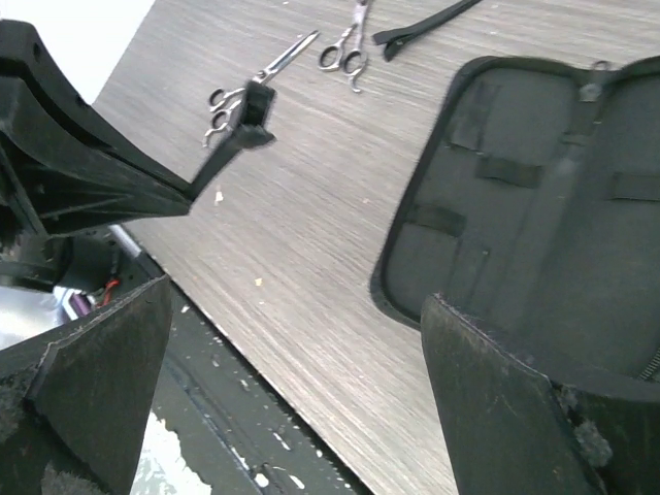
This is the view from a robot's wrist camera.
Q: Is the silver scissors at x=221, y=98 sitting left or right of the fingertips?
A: left
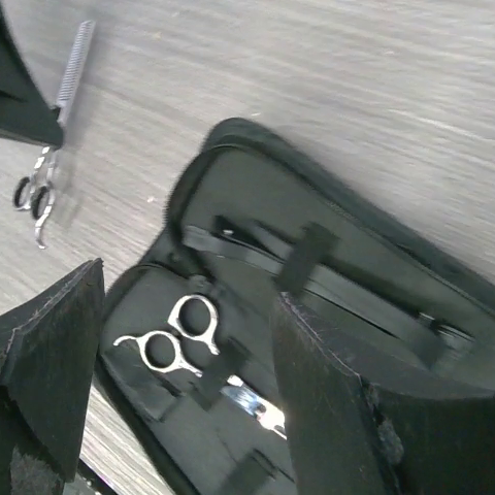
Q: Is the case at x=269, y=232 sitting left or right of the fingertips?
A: right
